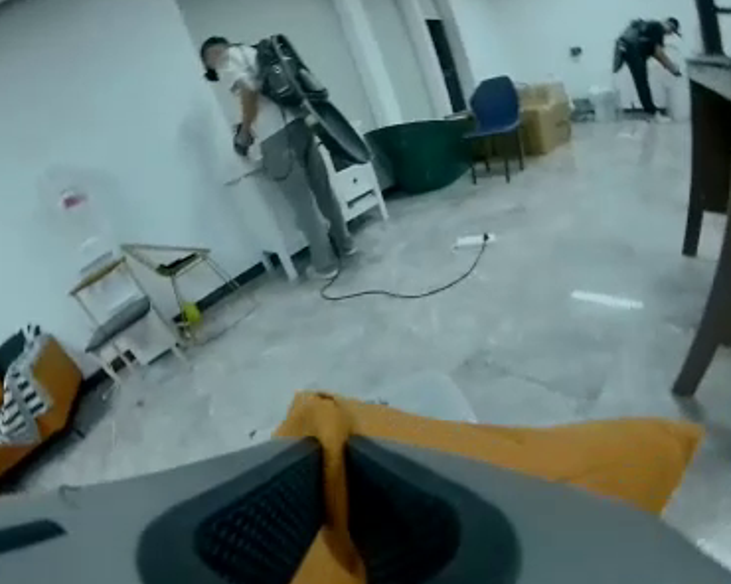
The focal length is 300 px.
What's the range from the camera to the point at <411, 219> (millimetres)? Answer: 2077 mm
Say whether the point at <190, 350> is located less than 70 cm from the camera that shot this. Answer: no
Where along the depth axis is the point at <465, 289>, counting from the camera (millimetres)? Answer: 1220 mm
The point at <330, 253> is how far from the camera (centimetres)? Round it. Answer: 177 cm
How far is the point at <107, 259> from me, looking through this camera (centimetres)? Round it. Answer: 132 cm
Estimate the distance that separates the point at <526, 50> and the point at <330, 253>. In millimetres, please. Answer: 4086 mm
